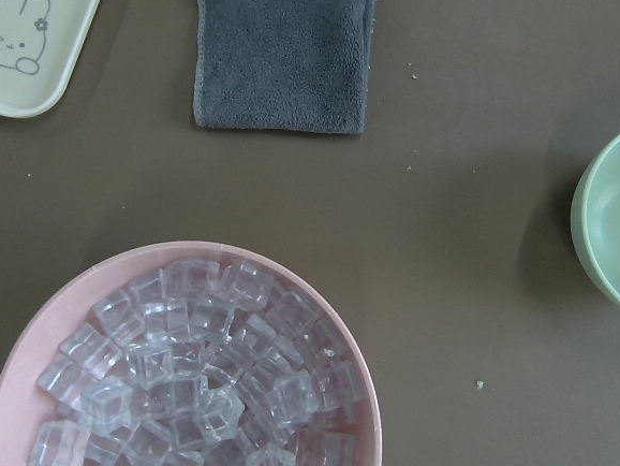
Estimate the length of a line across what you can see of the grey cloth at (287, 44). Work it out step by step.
Physical size ≈ 12.5 cm
Edge pixels: (199, 40), (369, 48)
Size in pixels = √((369 - 199)² + (48 - 40)²) = 170 px
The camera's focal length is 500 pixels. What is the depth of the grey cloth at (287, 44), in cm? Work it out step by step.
Distance from the camera = focal length × physical size / size in pixels = 500 × 12.5 / 170 = 36.8 cm
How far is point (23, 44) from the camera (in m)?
0.37
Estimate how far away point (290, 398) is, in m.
0.29
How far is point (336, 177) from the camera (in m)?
0.36
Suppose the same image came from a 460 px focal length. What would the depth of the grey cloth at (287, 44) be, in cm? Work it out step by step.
Distance from the camera = focal length × physical size / size in pixels = 460 × 12.5 / 170 = 33.8 cm
